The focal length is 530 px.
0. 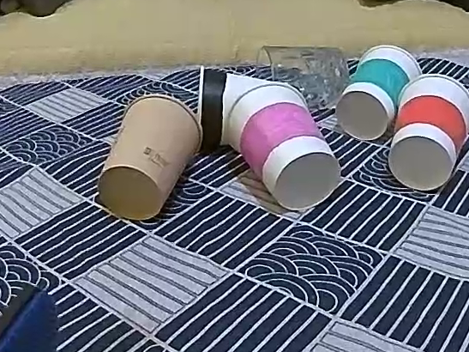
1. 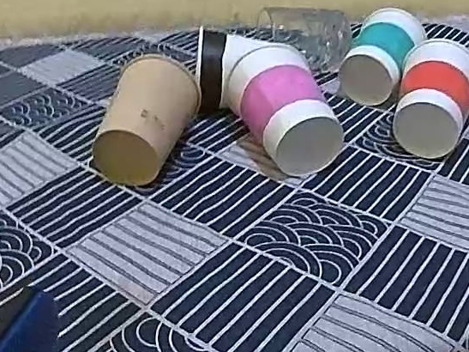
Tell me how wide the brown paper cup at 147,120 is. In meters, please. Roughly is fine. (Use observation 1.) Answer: around 0.06 m
